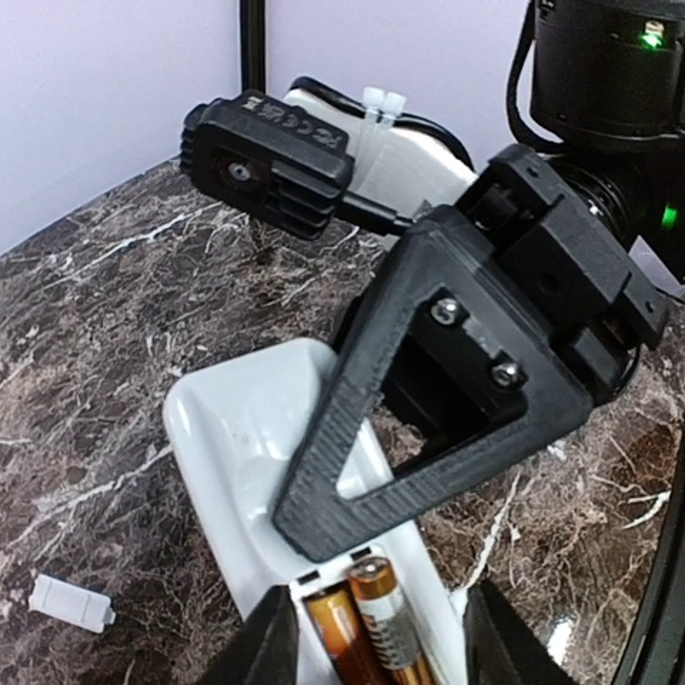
Robot, how far forward along the gripper's pointing direction is the battery at (377, 592) from your fingertips? Report lengths in meters.

Around 0.005 m

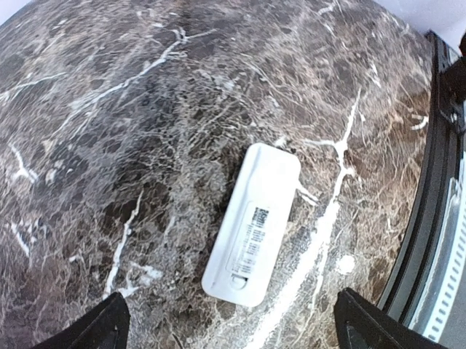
Robot, how far forward along the gripper's pointing direction is the small white battery cover at (237, 276) from your fingertips? Report lengths in meters.

Around 0.064 m

